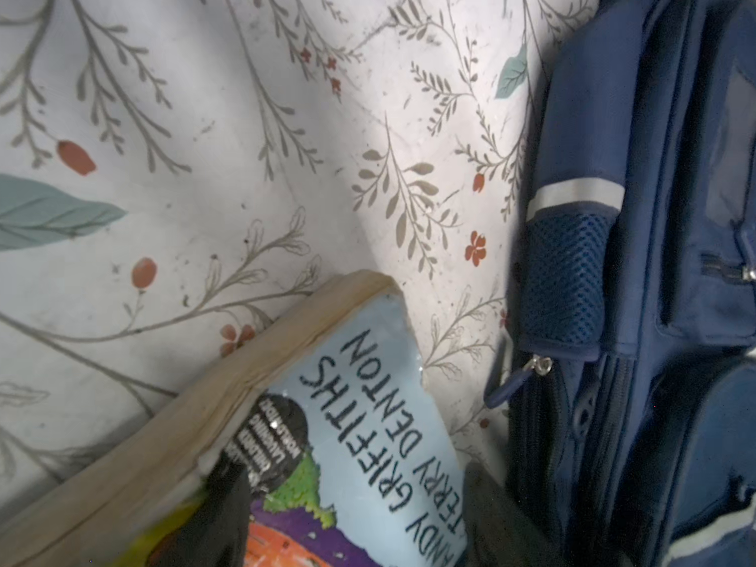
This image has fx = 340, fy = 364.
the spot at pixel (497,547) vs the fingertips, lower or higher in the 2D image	lower
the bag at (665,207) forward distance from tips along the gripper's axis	10.9cm
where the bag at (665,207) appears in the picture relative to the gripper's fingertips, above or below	above
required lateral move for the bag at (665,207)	right
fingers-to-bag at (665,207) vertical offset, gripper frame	up by 4.5cm
